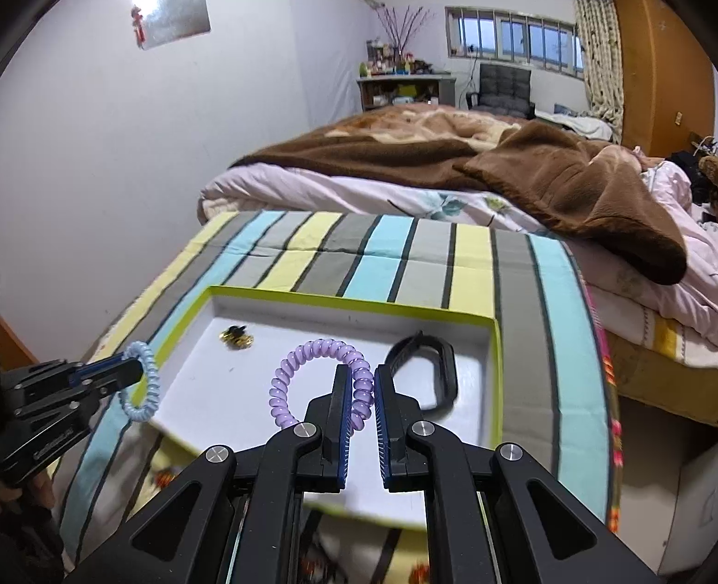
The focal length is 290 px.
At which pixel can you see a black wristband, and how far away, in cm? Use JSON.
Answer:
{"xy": [427, 367], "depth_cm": 21.3}

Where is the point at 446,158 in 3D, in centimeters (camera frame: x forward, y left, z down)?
(63.9, -21.9, -33.8)

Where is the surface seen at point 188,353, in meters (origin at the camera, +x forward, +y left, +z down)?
(0.247, 0.173, 0.061)

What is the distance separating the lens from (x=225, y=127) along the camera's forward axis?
1210 mm

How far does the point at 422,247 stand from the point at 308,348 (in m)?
0.227

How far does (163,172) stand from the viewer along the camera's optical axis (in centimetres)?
101.7

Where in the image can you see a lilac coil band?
(315, 362)

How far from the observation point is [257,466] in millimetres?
62

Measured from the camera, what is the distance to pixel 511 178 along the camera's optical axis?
48.5 cm

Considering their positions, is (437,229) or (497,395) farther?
(437,229)

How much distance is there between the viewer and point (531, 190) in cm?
46.2

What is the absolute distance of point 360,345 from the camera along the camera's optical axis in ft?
0.774

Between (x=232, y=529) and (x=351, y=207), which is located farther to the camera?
(x=351, y=207)

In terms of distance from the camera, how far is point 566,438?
146mm

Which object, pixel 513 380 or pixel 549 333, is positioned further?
pixel 549 333

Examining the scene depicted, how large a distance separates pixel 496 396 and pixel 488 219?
37.2 centimetres

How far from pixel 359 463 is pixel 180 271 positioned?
0.361 metres

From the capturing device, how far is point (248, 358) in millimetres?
237
